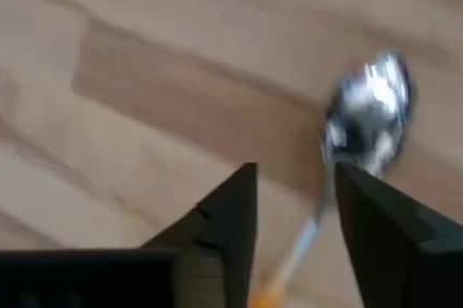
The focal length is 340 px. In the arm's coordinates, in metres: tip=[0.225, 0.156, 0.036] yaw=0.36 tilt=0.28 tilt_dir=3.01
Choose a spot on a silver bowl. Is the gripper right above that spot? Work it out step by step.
Silver bowl: at (371, 115)
Going straight down, the gripper lands at: (316, 134)
Gap right in the picture ~ 0.024 m
Gap up in the picture ~ 0.009 m
Picture right, in the arm's axes = (cos(yaw), sin(yaw)) = (cos(0.36), sin(0.36)) = (0.936, 0.352)
Picture up, in the arm's axes = (-sin(yaw), cos(yaw)) = (-0.352, 0.936)
Move = gap right * picture right + gap up * picture up = 0.024 * (0.936, 0.352) + 0.009 * (-0.352, 0.936) = (0.019, 0.017) m
New position = tip + move = (0.225, 0.156) + (0.019, 0.017) = (0.244, 0.173) m
Distance to move = sqrt(0.019**2 + 0.017**2) = 0.025 m
Lined up (within 0.02 m)? 0.025 >= 0.02, so no
